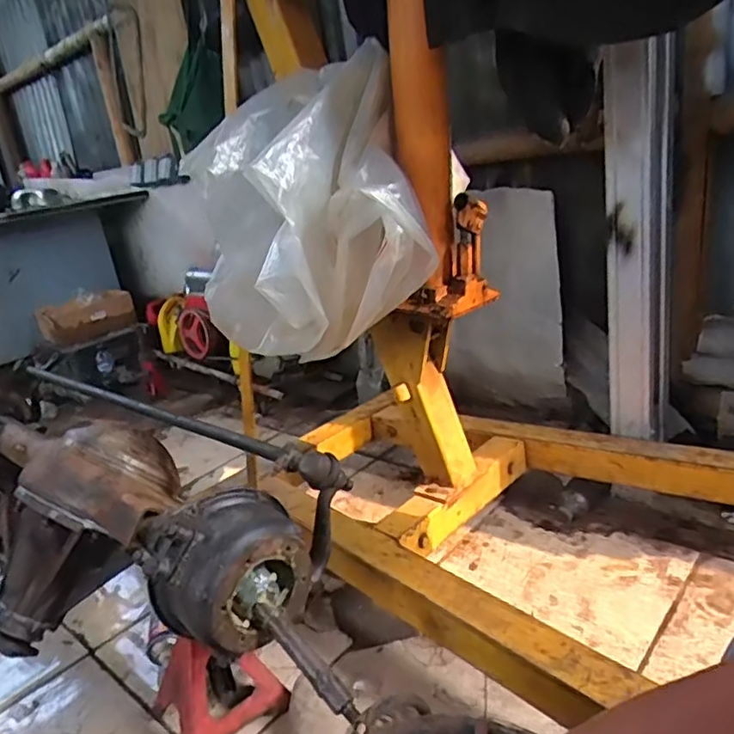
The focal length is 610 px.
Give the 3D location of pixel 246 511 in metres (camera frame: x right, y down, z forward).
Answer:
(-0.151, 0.181, 0.768)

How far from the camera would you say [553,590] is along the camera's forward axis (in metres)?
1.10

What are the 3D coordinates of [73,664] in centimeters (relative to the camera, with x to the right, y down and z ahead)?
(-53.4, 54.1, 111.7)

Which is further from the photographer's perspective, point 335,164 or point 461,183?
point 461,183

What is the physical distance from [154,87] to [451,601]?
2079 mm

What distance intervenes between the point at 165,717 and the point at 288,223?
787 millimetres

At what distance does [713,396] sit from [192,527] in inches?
47.49

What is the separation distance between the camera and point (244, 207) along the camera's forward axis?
0.91 metres

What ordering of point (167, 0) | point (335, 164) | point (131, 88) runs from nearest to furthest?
1. point (335, 164)
2. point (167, 0)
3. point (131, 88)

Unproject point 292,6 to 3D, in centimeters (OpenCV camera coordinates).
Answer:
(-11.5, -55.7, 95.0)

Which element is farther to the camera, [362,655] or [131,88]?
[131,88]

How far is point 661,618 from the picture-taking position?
1014 millimetres

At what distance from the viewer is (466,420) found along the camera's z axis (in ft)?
4.62

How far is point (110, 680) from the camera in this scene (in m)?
1.07

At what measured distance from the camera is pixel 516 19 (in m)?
0.65

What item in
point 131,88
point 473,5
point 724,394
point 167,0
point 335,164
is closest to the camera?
point 473,5

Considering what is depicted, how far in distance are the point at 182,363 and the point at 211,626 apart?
1833 mm

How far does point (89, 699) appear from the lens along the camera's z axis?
1.03 meters

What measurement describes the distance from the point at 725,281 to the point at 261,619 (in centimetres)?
126.9

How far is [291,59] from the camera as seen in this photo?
3.313 ft

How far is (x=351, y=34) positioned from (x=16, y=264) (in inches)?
79.68

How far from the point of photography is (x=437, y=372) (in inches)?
45.19

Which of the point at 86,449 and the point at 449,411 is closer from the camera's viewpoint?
the point at 86,449
